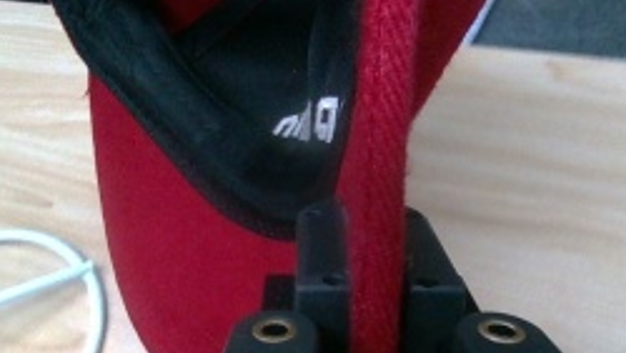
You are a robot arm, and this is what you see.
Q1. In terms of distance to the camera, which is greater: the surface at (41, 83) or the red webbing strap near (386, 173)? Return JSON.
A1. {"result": "surface at (41, 83)"}

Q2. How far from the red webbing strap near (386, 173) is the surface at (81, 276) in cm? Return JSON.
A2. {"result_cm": 21.8}

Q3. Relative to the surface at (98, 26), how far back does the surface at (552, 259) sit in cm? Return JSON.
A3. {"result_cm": 7.9}

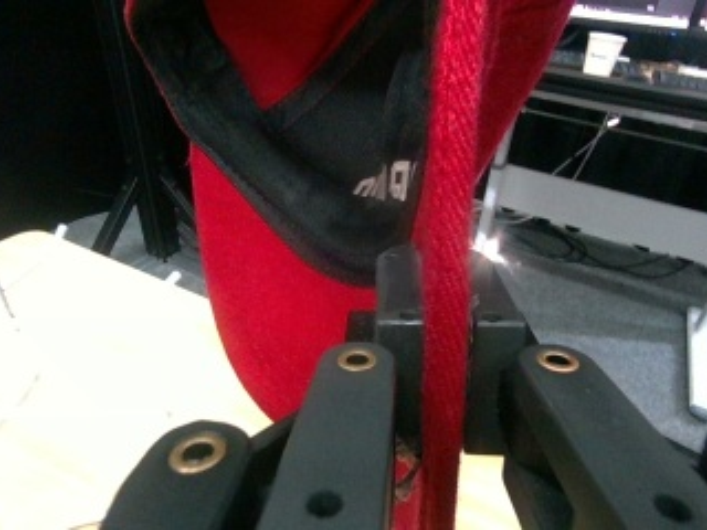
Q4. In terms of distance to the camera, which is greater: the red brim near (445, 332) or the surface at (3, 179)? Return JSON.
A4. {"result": "surface at (3, 179)"}

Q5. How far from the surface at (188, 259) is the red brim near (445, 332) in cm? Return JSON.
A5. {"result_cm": 161.1}

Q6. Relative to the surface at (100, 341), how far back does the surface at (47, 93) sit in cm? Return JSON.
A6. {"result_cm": 68.4}

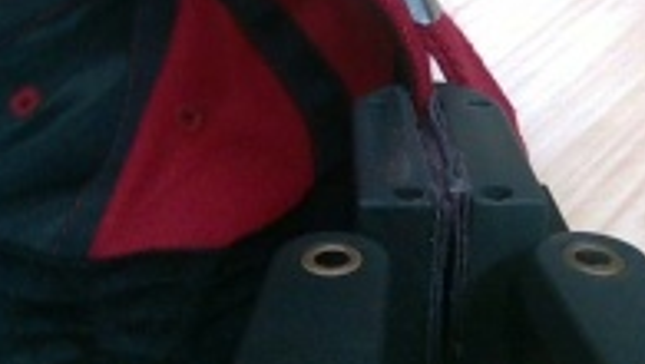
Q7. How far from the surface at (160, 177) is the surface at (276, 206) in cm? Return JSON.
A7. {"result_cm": 3.1}

